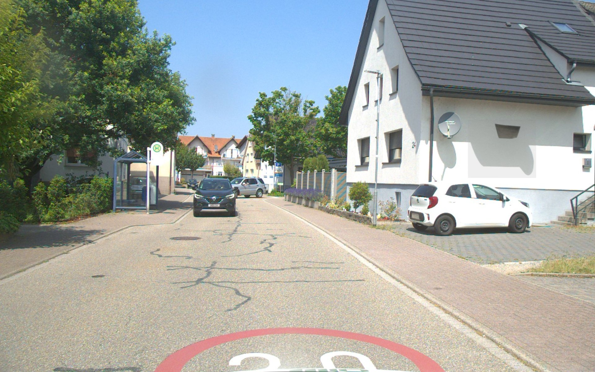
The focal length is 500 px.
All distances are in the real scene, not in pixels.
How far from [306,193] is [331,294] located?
73.5ft

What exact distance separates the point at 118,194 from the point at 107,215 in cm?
514

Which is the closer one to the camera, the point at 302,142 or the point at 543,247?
the point at 543,247

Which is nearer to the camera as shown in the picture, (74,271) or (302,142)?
(74,271)

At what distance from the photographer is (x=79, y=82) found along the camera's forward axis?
21.4m

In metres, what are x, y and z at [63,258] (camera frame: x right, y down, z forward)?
(-4.58, 1.38, 9.60)

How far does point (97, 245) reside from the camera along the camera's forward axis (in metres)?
11.5

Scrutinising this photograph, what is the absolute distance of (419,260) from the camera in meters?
9.58

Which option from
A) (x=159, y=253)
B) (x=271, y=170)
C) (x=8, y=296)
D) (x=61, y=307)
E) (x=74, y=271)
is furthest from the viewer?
(x=271, y=170)

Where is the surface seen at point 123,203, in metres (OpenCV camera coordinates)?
(-8.13, 0.90, 22.76)

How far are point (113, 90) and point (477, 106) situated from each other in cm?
1505

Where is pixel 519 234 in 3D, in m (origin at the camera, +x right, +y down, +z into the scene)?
(6.02, 1.36, 13.90)

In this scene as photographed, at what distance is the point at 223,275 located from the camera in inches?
323

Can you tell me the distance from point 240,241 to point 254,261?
9.40 feet

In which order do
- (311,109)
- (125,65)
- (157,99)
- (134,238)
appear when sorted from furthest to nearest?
(311,109) → (157,99) → (125,65) → (134,238)

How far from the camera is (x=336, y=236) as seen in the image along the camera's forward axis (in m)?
13.7

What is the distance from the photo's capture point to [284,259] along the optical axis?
972cm

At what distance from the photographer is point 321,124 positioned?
183 feet

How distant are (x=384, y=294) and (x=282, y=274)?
1.97m

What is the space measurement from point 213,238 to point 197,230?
2.05 metres

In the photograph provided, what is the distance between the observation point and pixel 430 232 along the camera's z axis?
14516 millimetres

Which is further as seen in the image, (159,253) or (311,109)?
(311,109)

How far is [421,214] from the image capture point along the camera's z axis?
14.6m
